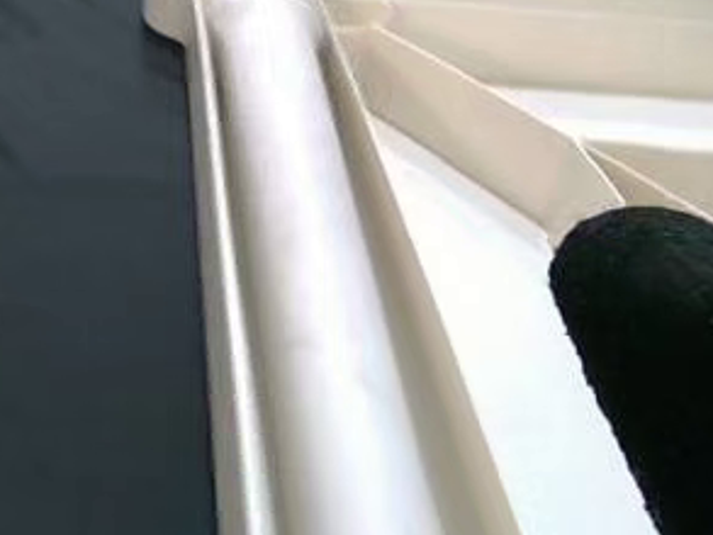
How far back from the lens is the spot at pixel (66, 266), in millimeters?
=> 293 mm.
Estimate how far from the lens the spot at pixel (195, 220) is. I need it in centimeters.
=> 32.1 cm.
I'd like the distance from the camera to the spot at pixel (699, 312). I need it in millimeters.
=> 85 mm.
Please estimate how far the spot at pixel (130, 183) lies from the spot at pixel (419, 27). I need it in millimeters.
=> 149 mm.
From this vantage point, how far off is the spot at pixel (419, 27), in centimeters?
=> 41.4 cm.
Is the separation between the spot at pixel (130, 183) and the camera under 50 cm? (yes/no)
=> Yes.
